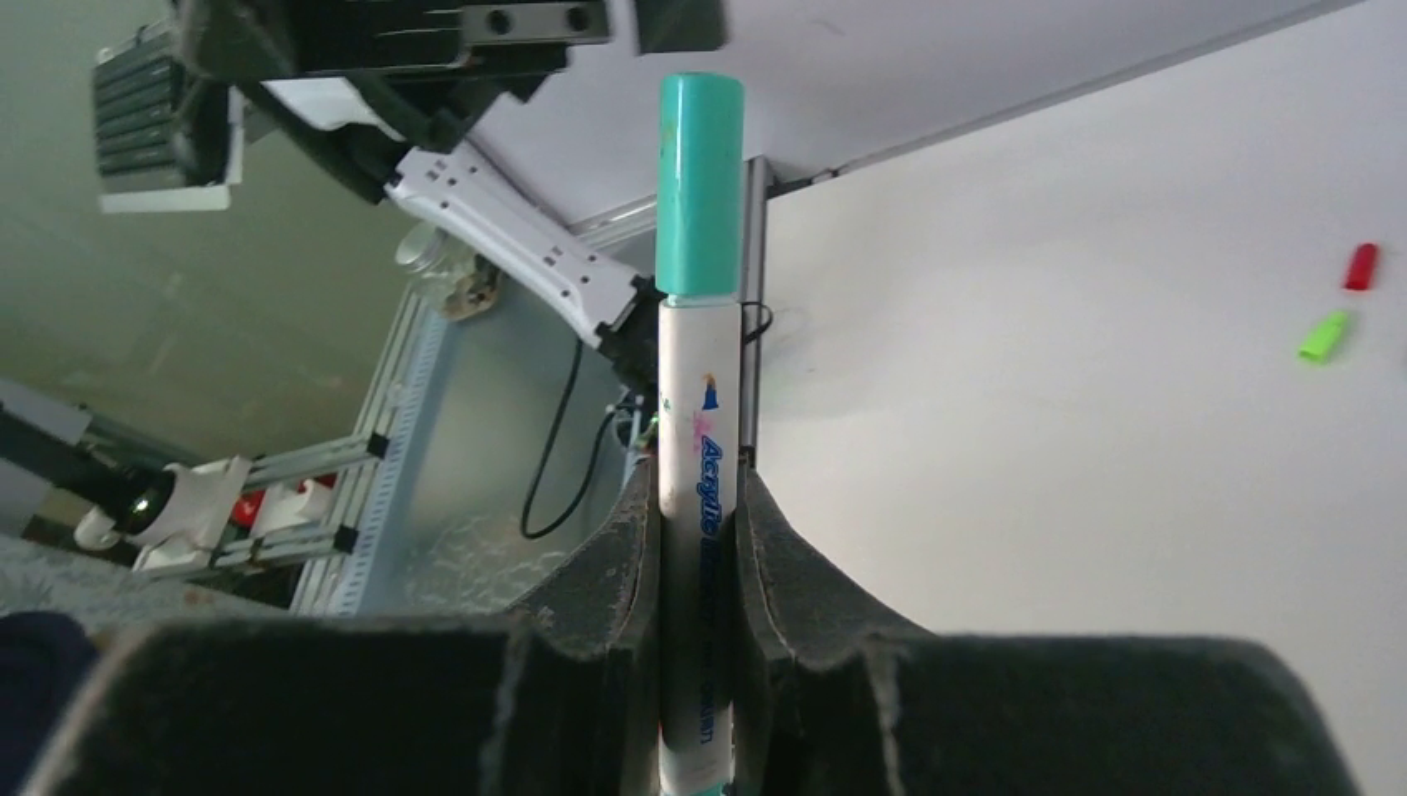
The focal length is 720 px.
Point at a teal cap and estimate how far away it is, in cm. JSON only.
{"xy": [701, 98], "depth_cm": 9.6}
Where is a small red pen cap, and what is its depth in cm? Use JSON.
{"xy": [1364, 257], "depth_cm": 45.8}
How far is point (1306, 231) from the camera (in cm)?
48.7
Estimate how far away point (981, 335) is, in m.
0.570
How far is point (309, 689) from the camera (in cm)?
3.2
